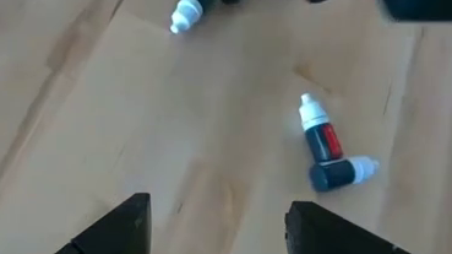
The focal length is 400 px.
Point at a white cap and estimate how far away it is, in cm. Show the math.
Position in the image: (188, 12)
Edges: (170, 29), (197, 1)
Apparent span = √((197 - 170)² + (29 - 1)²) = 39 px
Real span ≈ 2.7 cm
Distance from the camera = focal length · real span / apparent span = 400 · 2.7 / 39 = 27.7 cm
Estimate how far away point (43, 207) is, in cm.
22.5
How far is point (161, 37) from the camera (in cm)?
27.7
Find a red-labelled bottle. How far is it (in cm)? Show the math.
Position in the image: (315, 122)
Edges: (303, 94), (330, 160)
Apparent span = √((330 - 303)² + (160 - 94)²) = 71 px
Real span ≈ 4.9 cm
Distance from the camera = focal length · real span / apparent span = 400 · 4.9 / 71 = 27.6 cm
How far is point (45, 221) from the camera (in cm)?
22.3
